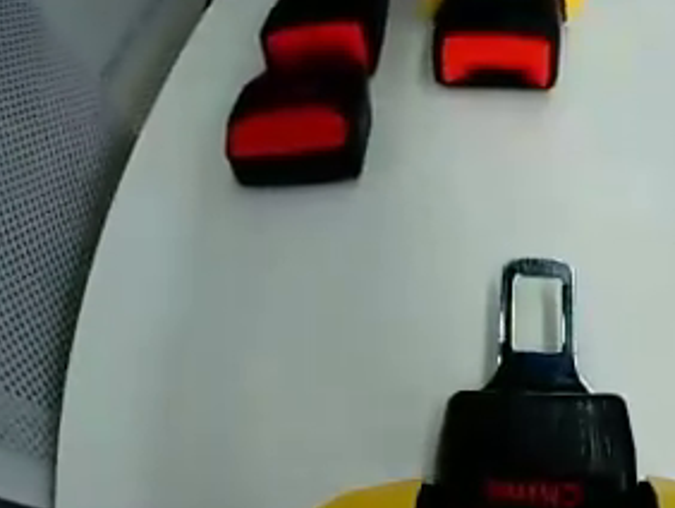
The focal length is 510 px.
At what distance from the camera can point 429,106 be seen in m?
0.20

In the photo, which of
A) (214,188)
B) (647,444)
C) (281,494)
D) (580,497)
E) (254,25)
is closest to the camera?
(580,497)

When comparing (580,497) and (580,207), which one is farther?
(580,207)

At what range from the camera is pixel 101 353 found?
18.1cm

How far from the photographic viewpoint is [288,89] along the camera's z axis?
179 millimetres

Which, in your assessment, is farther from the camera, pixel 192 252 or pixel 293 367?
pixel 192 252

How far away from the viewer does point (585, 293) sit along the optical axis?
0.470ft

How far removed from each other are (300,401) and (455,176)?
3.71 inches

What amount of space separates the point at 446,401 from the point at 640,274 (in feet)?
0.25

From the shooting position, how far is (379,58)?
0.22 meters

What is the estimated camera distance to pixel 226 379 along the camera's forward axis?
162mm

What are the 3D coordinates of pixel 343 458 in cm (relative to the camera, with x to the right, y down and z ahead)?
(-0.1, 5.8, 14.0)

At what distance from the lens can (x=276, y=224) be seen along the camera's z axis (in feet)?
0.61

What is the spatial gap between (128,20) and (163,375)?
226 mm

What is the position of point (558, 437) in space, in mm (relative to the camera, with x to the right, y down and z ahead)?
(50, 44, 106)

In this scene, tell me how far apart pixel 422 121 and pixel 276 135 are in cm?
5.9

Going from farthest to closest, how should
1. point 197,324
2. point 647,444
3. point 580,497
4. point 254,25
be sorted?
point 254,25
point 197,324
point 647,444
point 580,497

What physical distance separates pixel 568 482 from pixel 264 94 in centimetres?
15.9

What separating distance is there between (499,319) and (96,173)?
8.45 inches

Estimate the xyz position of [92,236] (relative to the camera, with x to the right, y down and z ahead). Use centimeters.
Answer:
(-12.5, -1.0, 23.2)

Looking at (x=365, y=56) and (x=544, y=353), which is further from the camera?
(x=365, y=56)

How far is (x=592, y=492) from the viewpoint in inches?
3.70

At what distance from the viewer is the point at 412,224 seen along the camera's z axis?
17.2 centimetres
